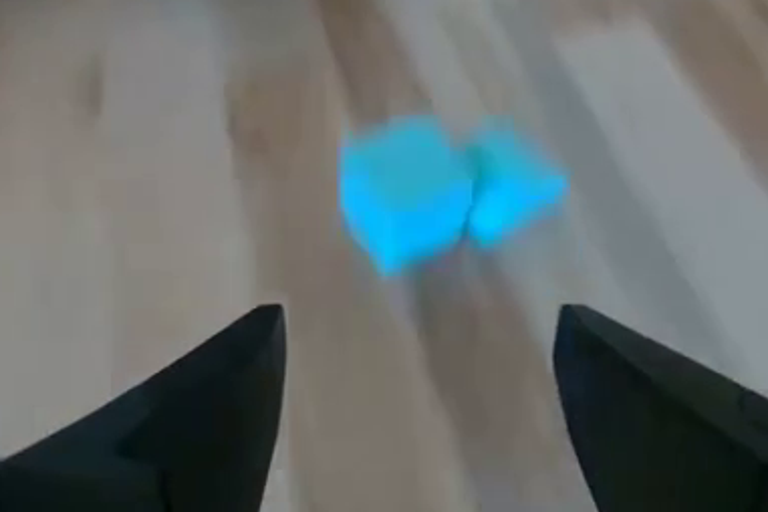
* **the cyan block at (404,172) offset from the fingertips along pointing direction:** 8.8 centimeters.
